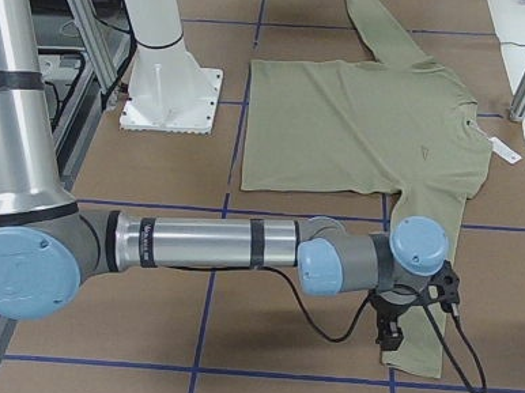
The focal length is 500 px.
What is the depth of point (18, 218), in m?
0.564
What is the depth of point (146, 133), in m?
1.404
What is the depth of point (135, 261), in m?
0.748
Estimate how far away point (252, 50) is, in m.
1.626
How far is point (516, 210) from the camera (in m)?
1.257
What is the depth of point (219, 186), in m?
1.298
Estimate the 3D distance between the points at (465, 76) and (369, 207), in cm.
61.5
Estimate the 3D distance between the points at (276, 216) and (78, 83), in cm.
187.0
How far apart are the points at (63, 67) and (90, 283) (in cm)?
201.8
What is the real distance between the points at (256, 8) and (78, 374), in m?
1.346
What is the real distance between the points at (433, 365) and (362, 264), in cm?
48.2
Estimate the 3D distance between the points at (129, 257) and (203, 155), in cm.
66.0
